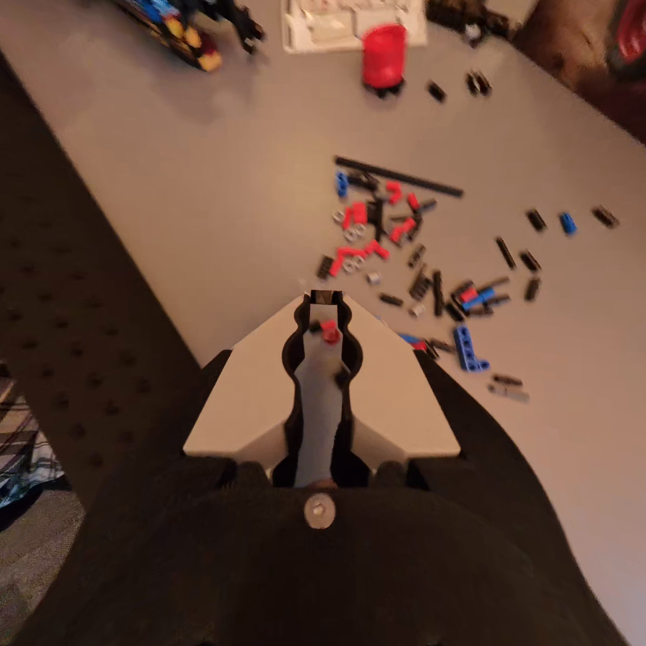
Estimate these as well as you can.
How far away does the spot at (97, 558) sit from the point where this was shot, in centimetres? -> 4.6 centimetres
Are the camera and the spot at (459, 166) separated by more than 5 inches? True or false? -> true
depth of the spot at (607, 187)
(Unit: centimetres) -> 19.2 centimetres
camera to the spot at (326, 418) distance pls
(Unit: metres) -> 0.183 metres
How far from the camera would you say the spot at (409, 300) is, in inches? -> 7.4 inches
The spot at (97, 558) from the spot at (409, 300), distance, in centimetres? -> 18.2 centimetres
